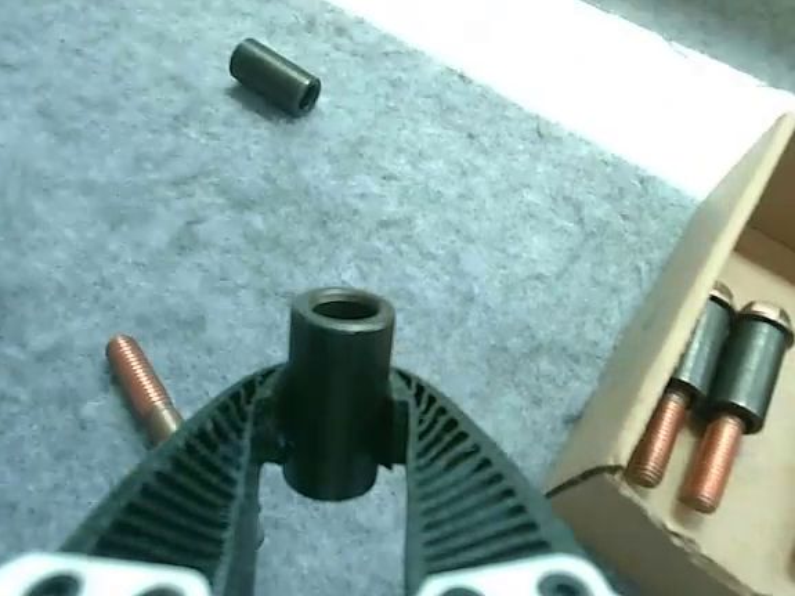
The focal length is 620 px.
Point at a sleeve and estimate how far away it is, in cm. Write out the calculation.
Pixel: (339, 376)
Edges: (335, 288), (335, 501)
Apparent size = 501 - 288 = 213 px
True size ≈ 3.9 cm
Distance from the camera = focal length · true size / apparent size = 620 · 3.9 / 213 = 11.4 cm
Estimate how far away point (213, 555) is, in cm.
8.1
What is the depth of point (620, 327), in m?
0.223
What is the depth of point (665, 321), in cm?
17.3
